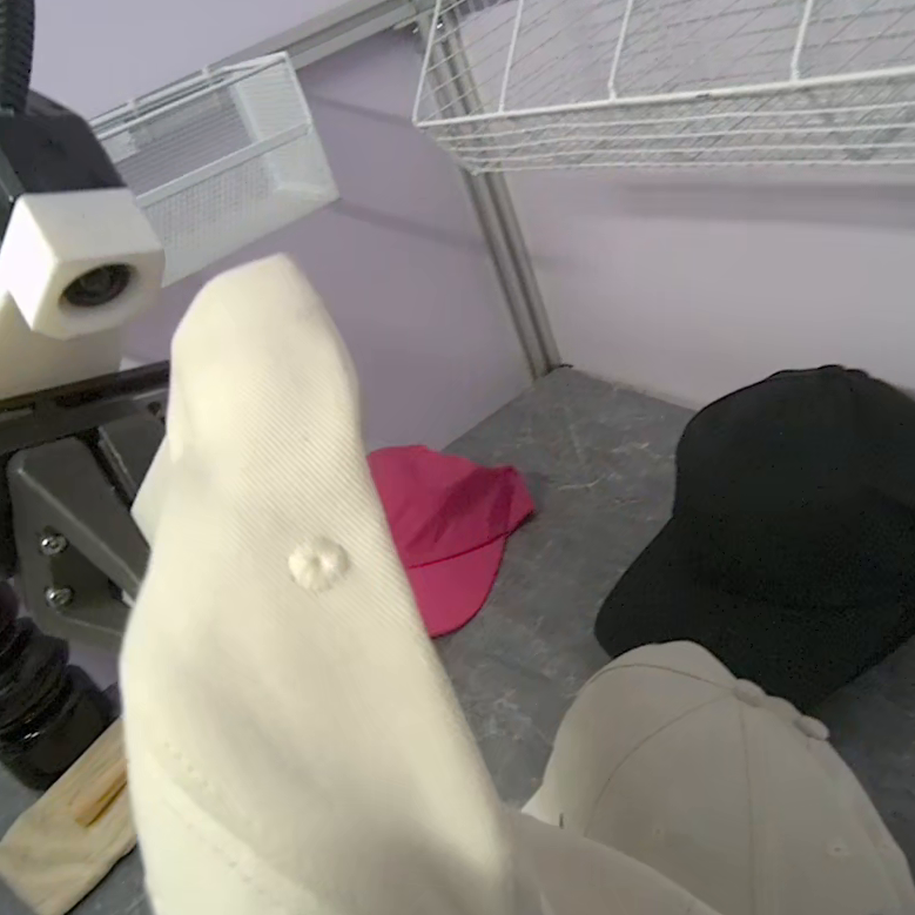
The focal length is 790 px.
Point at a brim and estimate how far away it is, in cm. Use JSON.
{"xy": [801, 652], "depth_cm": 44.6}
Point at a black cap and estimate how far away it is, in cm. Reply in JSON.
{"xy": [832, 535], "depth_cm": 41.4}
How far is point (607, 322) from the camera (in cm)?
80.9
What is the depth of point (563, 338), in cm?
89.2
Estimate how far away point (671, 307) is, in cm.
71.8
